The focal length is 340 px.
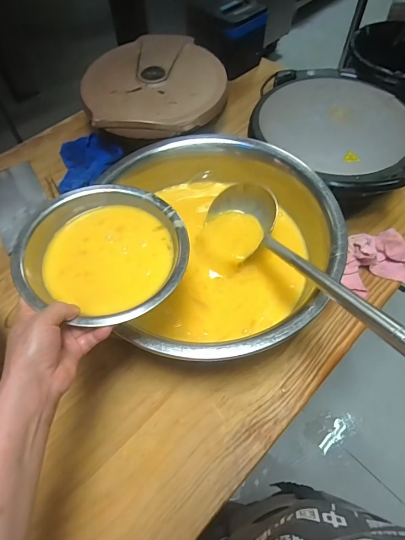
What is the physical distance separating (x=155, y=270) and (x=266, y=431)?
270 mm

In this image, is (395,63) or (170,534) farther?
(395,63)

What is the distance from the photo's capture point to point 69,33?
5.093 feet

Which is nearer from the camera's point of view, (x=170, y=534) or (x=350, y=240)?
(x=170, y=534)

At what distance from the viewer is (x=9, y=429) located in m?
0.273

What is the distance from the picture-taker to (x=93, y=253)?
42.2 centimetres

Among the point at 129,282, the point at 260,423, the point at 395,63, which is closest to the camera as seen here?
the point at 129,282

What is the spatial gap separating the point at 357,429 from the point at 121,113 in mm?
1308

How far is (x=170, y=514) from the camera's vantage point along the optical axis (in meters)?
0.423

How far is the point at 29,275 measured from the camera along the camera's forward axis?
14.89 inches

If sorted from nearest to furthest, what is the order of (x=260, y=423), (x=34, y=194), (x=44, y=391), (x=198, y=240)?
(x=44, y=391) → (x=260, y=423) → (x=198, y=240) → (x=34, y=194)

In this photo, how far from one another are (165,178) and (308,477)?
1.181 m

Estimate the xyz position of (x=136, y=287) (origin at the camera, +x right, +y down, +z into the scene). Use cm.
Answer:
(-7.8, 2.1, 39.8)

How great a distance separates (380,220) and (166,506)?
1.961 feet

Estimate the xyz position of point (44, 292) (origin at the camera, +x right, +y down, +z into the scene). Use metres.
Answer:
(-0.173, 0.025, 0.373)

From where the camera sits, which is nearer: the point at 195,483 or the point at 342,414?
the point at 195,483

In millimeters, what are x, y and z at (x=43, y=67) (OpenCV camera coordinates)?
(-750, -954, 1602)

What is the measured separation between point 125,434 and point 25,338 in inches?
10.07

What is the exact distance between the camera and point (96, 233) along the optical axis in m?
0.436

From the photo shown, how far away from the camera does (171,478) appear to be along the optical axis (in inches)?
17.49

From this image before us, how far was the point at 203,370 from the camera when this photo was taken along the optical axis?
517 millimetres

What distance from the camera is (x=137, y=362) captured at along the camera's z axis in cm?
52.7

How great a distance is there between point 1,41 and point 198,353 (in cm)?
176.6
